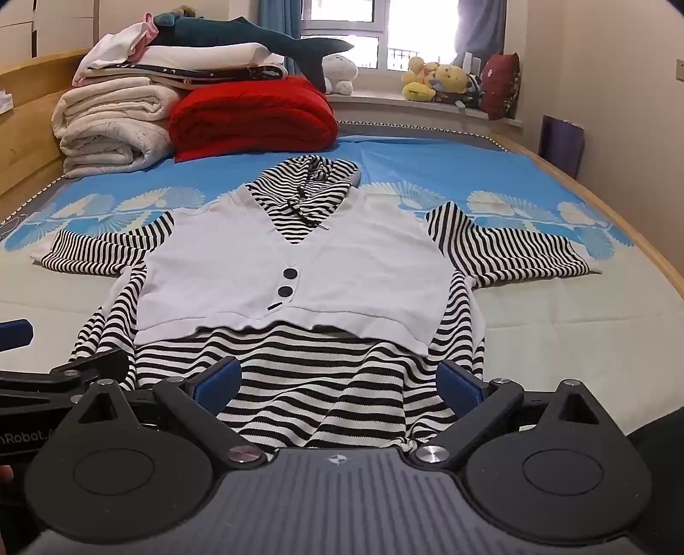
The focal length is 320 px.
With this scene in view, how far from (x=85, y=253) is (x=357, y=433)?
602 mm

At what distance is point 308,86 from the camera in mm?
996

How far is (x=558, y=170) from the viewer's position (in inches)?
37.27

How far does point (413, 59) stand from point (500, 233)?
139.5 cm

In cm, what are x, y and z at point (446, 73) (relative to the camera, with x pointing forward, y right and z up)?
(129.7, 54.2, 108.4)

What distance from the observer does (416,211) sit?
66.8 centimetres

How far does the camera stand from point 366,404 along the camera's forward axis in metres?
0.299

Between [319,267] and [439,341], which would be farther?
[319,267]

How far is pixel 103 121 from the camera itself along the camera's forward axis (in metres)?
0.823

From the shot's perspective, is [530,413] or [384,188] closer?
[530,413]

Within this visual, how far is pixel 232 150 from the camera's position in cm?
98.9

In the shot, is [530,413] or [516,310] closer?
[530,413]

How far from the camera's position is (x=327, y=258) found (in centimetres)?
51.5

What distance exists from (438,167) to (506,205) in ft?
0.940

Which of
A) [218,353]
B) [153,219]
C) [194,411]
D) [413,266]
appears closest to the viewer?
[194,411]

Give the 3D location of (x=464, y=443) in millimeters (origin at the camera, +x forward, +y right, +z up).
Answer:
(60, 27, -35)

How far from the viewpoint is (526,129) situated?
4.391 ft

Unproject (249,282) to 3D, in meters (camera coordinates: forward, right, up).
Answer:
(0.461, -0.134, 0.005)

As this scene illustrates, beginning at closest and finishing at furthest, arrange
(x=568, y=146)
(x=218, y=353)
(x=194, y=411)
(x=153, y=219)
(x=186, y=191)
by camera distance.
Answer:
(x=194, y=411) < (x=218, y=353) < (x=153, y=219) < (x=186, y=191) < (x=568, y=146)

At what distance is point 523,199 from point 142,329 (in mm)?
933

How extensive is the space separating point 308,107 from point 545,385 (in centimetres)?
98.6

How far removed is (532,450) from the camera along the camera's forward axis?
0.169 feet

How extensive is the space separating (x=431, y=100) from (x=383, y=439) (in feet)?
5.231
